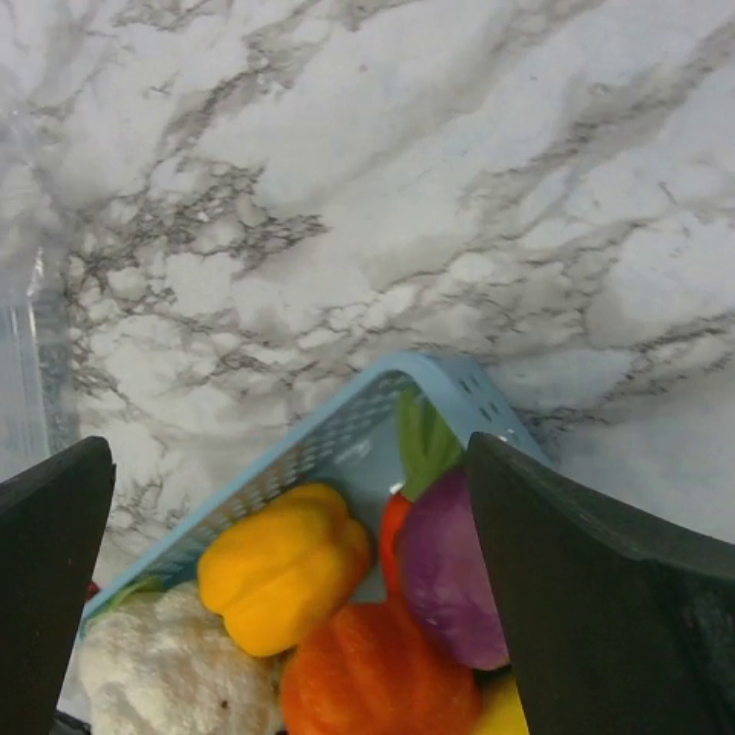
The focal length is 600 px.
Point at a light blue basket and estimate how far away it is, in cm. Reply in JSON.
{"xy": [363, 444], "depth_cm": 32.4}
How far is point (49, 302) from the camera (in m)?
0.455
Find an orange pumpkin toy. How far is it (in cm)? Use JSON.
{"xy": [366, 672], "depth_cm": 23.0}
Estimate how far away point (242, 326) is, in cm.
36.7
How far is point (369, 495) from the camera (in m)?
0.326
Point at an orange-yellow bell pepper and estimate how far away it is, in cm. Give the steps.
Location: (279, 573)
Endpoints: (223, 618), (348, 516)
Span in pixels = √((348 − 223)² + (618 − 516)²) = 161 px
Actual span ≈ 8.1 cm
Depth = focal length × actual span ÷ span in pixels = 600 × 8.1 ÷ 161 = 30.2 cm
